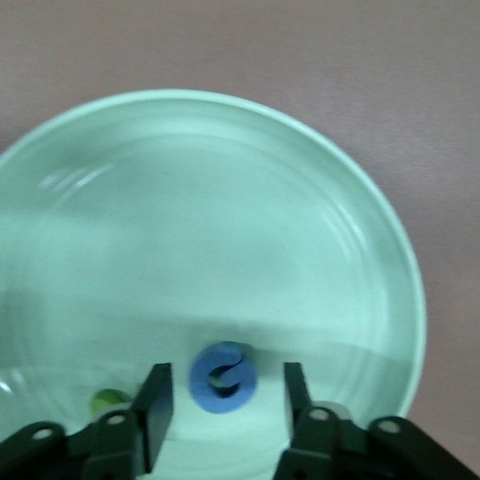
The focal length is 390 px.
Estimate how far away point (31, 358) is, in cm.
17.9
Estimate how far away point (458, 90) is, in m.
0.163
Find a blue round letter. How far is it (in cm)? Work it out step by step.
Location: (224, 378)
Edge pixels: (222, 342), (222, 413)
Apparent size = 413 - 342 = 71 px
Actual size: about 3.3 cm
Distance from the camera = focal length * actual size / apparent size = 390 * 3.3 / 71 = 18.1 cm
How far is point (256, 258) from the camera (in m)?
0.173
